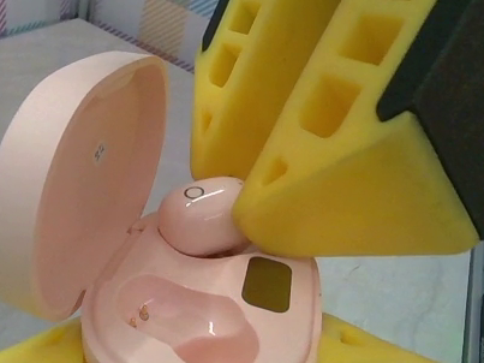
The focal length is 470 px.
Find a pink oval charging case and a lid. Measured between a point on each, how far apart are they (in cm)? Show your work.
Pink oval charging case: at (199, 345), depth ~ 7.4 cm
Lid: at (79, 150), depth ~ 7.2 cm
Difference in the image plane ~ 3.6 cm
Depth difference = 7.4 - 7.2 = 0.2 cm
Straight-line distance = sqrt(difference in the image plane**2 + depth difference**2) = sqrt(3.6**2 + 0.2**2) = 3.6 cm
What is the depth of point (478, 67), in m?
0.062
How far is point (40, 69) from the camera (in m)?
0.665
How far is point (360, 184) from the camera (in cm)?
7.1
